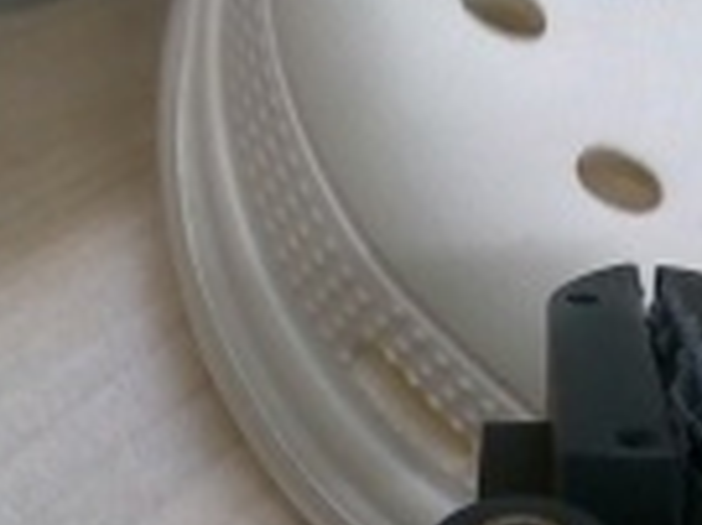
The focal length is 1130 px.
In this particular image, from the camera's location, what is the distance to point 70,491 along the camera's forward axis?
0.15 meters

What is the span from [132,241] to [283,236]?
36 millimetres

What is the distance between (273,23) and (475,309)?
5.0cm

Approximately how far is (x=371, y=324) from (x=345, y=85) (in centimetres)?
3.0

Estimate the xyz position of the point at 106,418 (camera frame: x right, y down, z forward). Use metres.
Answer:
(-0.032, 0.021, 0.159)

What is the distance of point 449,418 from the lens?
12.1 cm

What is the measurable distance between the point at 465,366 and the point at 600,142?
0.03m

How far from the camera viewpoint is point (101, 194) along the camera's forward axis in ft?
0.57

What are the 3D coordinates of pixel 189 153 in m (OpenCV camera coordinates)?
(-0.021, -0.014, 0.158)

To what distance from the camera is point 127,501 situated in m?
0.15

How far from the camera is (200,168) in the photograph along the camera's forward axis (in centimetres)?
15.5

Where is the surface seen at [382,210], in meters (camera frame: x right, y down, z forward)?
(0.004, -0.005, 0.119)

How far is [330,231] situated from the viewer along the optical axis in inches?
5.30

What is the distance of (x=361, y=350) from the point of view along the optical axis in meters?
0.13

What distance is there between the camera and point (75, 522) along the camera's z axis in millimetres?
153

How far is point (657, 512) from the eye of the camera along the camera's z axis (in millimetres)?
75

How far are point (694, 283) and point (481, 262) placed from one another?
2.2 centimetres
